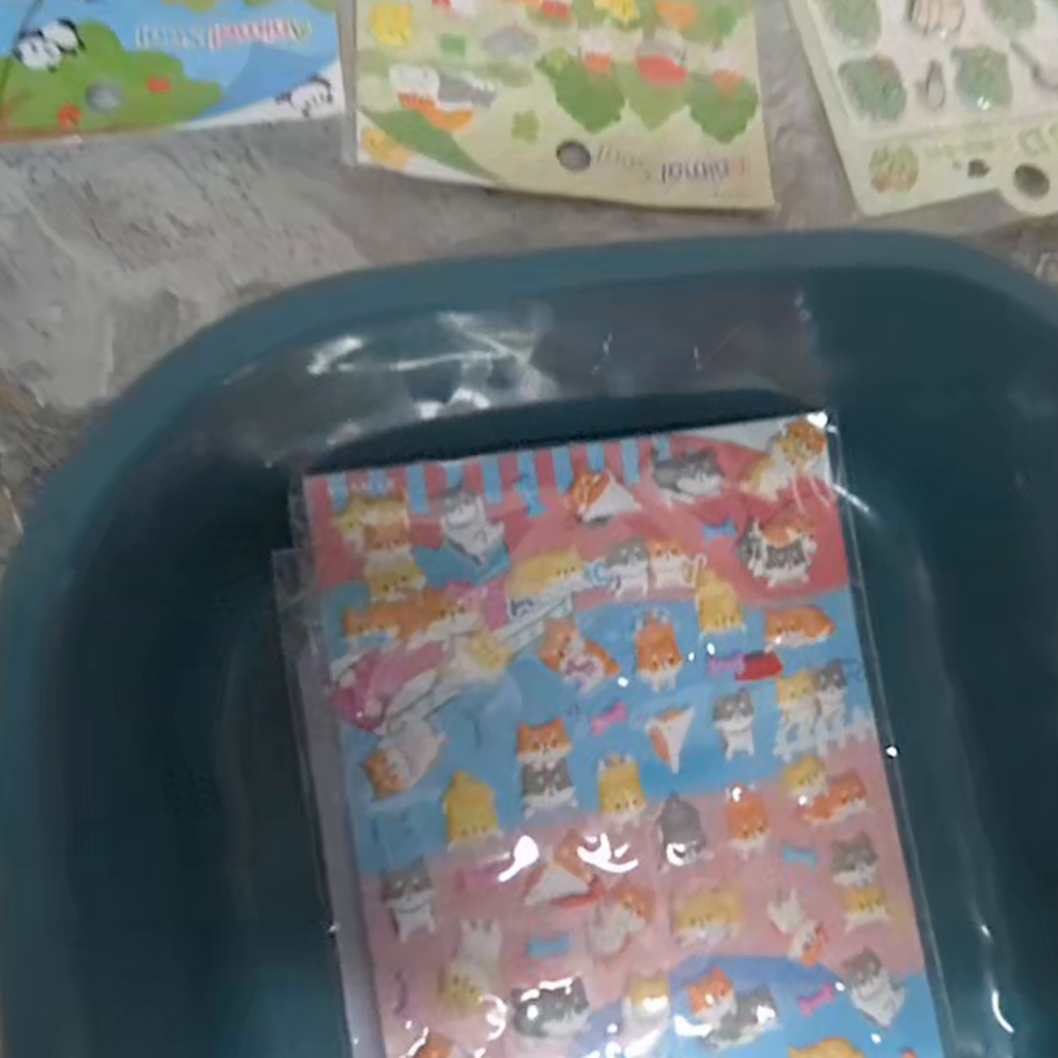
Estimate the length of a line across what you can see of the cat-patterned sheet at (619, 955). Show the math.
Actual size ≈ 9.4 cm
Edge pixels: (372, 998), (914, 904)
Apparent size = √((914 − 372)² + (998 − 904)²) = 550 px
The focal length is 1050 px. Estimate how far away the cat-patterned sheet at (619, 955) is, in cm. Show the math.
Distance from the camera = focal length × actual size / apparent size = 1050 × 9.4 / 550 = 17.9 cm
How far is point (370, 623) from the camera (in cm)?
17.4
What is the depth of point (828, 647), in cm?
19.1
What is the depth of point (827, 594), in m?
0.19
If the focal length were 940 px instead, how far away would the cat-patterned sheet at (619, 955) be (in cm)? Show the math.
Distance from the camera = focal length × actual size / apparent size = 940 × 9.4 / 550 = 16.1 cm
